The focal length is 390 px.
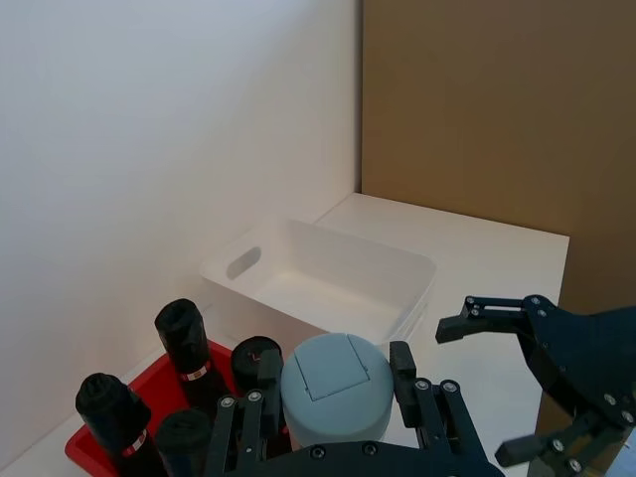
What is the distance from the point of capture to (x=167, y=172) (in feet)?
1.722

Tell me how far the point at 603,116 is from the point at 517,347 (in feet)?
1.448

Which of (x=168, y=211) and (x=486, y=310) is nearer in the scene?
(x=486, y=310)

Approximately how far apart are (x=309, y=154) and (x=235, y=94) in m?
0.243

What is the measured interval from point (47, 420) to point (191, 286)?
0.786 feet

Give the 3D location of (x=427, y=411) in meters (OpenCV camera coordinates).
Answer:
(0.042, 0.069, 0.151)

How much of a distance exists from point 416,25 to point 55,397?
33.68 inches

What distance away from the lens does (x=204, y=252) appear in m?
0.618

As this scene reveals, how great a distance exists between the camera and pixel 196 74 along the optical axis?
0.527m

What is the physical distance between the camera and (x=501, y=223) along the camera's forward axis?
85.1 centimetres

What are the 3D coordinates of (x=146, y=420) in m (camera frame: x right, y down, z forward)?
(-0.159, 0.173, 0.358)

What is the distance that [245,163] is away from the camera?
650 millimetres

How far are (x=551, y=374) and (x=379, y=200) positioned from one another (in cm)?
75.4

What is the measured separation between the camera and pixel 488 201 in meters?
0.847

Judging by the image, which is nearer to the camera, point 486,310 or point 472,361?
point 486,310

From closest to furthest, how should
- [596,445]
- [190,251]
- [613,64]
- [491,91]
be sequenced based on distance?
[596,445] < [190,251] < [613,64] < [491,91]

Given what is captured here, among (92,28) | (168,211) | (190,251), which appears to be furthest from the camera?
(190,251)

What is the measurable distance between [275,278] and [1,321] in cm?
38.8

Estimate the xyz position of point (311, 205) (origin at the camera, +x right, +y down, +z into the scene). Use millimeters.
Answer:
(-18, -60, 859)

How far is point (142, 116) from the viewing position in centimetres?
47.6

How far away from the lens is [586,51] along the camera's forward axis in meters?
0.654

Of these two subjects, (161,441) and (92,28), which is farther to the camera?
(92,28)

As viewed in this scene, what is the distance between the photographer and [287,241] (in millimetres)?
685
